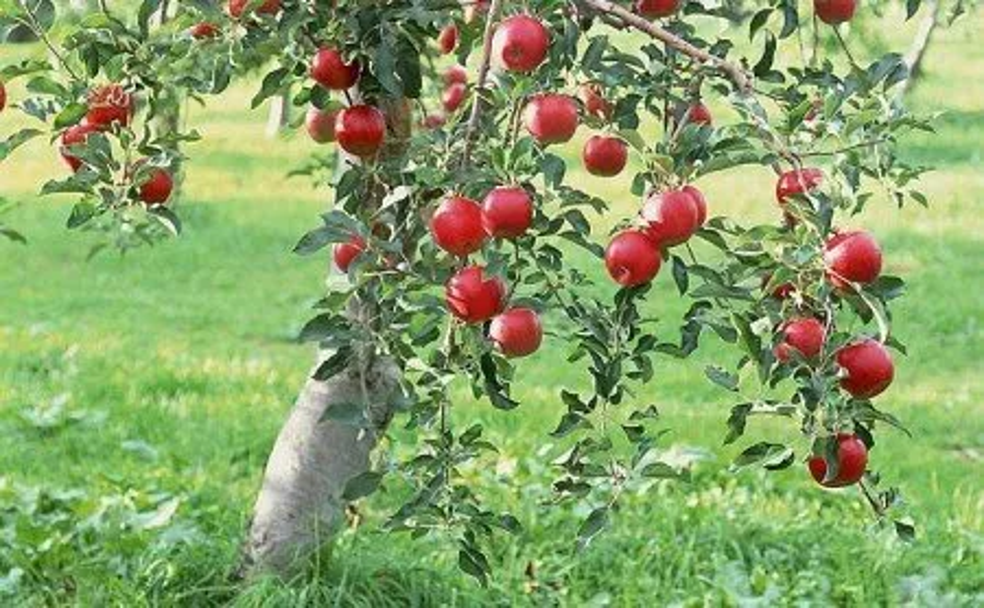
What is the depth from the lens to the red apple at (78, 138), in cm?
217.4
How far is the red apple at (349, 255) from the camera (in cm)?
227.5
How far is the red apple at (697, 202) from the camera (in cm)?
173.3
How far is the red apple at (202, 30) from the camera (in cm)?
232.4
